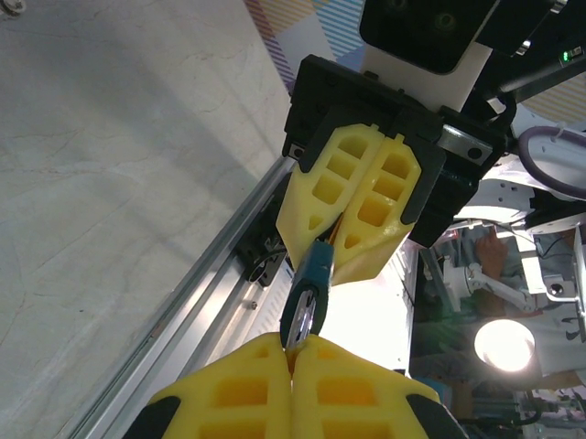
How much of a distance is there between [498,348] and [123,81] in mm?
936

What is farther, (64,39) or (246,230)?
(246,230)

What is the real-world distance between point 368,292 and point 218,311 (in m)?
0.44

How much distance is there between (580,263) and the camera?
619mm

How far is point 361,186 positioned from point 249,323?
1.059 ft

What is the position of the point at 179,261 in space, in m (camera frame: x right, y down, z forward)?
(-0.107, 0.040, 0.357)

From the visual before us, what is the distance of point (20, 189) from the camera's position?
25.2cm

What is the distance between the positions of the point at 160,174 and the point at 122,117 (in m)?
0.06

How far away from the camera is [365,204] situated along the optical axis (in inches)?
5.29

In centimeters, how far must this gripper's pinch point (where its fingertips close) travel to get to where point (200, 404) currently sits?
3.6

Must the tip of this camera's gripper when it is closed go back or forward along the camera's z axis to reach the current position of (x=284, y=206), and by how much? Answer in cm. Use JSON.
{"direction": "forward", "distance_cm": 4.7}

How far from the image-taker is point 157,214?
0.35 meters

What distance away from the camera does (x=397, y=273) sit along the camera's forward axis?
93.1 centimetres

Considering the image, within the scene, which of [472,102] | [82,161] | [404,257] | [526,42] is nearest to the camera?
[526,42]

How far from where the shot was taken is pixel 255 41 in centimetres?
58.1

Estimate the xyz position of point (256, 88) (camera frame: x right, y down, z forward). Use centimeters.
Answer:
(-4.8, -20.4, 55.3)

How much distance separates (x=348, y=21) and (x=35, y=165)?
55.5 centimetres

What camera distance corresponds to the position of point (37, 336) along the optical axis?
24.2cm

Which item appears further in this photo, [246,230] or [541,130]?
[246,230]

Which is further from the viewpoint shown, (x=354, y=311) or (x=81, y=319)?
(x=354, y=311)

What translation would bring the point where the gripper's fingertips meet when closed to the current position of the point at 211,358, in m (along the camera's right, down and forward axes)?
(-0.078, 0.104, 0.270)

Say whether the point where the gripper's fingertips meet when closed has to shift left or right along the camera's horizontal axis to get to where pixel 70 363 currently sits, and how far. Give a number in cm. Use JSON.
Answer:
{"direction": "left", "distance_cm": 15.7}

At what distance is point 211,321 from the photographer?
374 millimetres

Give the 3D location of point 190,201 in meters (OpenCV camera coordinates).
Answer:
(-0.104, -0.020, 0.386)

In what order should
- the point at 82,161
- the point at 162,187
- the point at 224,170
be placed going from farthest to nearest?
1. the point at 224,170
2. the point at 162,187
3. the point at 82,161

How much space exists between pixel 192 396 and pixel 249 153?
454 mm

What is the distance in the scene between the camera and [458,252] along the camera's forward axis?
1.40 m
